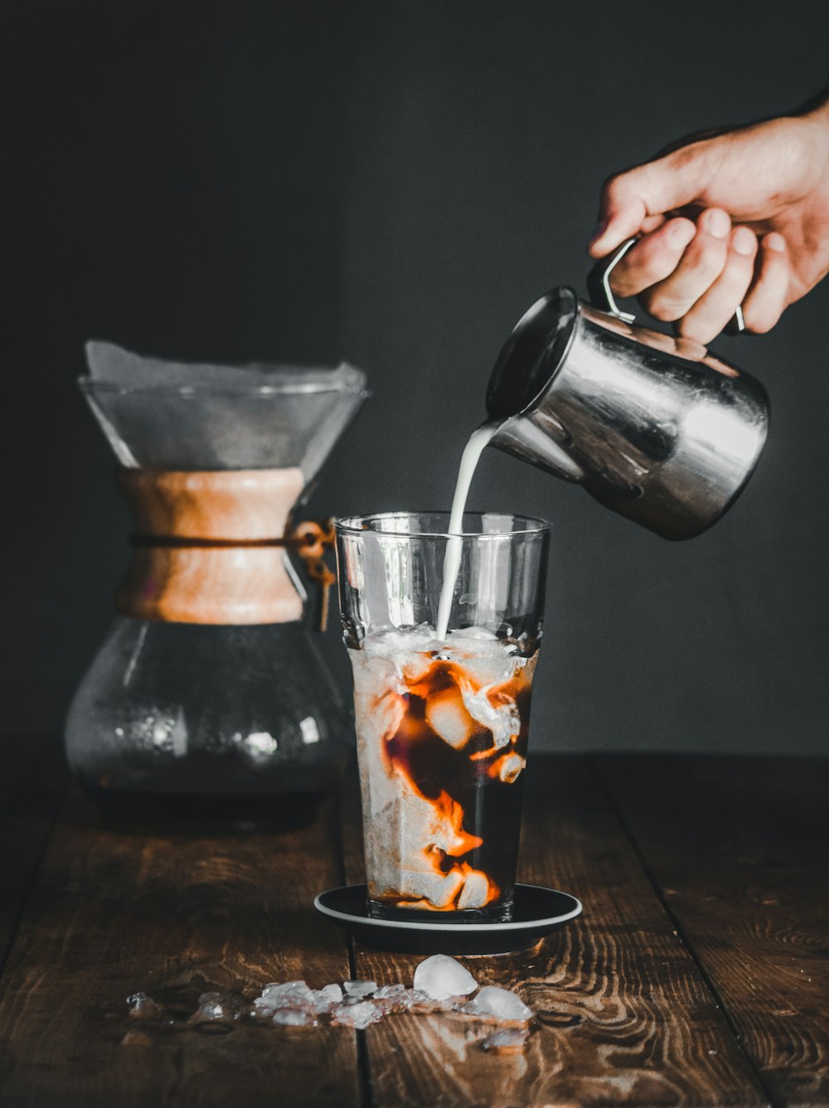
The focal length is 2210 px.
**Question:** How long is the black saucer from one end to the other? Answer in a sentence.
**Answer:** It measures roughly 9.7 cm.

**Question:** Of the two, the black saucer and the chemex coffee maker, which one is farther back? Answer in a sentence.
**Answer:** It's the chemex coffee maker.

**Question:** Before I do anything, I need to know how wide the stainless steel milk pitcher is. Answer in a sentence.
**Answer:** It's about 7.2 cm across.

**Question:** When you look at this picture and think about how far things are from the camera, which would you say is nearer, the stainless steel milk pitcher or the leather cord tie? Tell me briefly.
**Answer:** the stainless steel milk pitcher

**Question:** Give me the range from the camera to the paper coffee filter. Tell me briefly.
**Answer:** Roughly 102.2 cm from the viewpoint.

